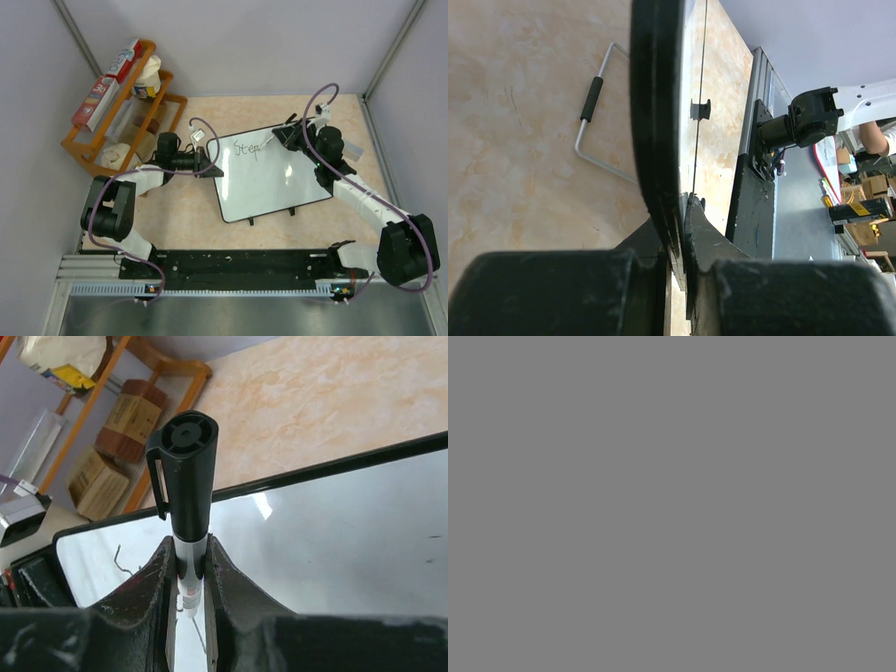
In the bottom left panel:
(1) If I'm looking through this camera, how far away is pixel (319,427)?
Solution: 43.4 cm from the camera.
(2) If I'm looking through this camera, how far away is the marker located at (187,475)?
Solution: 7.6 cm from the camera.
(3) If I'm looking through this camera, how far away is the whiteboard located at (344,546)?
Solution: 16.1 cm from the camera.
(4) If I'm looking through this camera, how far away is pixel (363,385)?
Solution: 41.5 cm from the camera.
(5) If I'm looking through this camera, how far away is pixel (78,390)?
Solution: 56.1 cm from the camera.
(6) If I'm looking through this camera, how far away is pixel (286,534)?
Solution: 17.7 cm from the camera.
